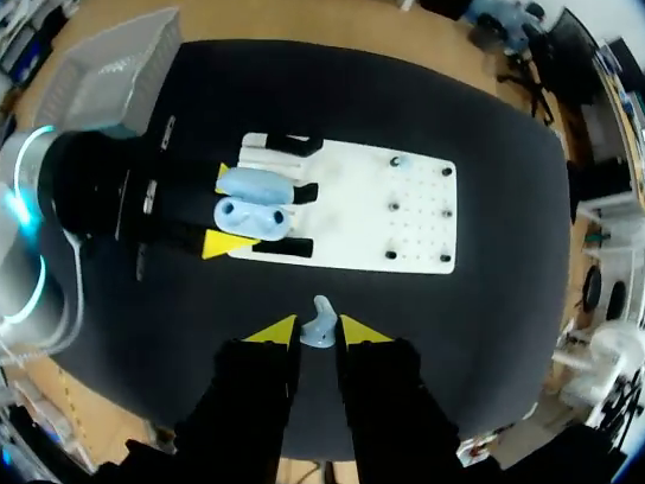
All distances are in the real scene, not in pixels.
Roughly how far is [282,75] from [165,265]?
312 mm

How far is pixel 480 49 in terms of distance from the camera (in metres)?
1.144

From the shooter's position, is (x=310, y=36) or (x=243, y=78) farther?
(x=310, y=36)

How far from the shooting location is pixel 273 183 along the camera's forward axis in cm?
14.4

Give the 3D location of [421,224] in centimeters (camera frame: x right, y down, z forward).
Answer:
(12.8, -2.1, 30.8)

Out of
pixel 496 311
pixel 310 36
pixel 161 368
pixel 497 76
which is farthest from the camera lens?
pixel 497 76

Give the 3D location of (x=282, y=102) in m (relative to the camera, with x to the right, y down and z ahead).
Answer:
(-0.056, -0.190, 0.304)

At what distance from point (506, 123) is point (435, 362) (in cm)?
43.0

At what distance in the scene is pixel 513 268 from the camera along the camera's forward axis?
322mm

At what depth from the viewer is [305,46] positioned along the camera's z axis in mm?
310

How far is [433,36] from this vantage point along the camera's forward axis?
1.120 metres

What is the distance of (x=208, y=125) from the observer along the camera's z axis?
295mm

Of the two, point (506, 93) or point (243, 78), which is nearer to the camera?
point (243, 78)

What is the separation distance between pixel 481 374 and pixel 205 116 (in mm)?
586

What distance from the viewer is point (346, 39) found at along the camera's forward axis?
1.082 metres

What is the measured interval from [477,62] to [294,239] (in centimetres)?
183.9

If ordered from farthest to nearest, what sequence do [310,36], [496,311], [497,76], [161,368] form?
[497,76] → [310,36] → [496,311] → [161,368]

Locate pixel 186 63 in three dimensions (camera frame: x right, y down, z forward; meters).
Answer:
(-0.231, -0.293, 0.294)

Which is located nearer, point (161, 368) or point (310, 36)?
point (161, 368)

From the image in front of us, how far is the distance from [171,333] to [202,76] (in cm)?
38.2

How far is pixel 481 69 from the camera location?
113.5 cm

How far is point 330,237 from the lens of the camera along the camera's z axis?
0.297 meters

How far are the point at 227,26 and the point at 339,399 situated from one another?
180.9cm
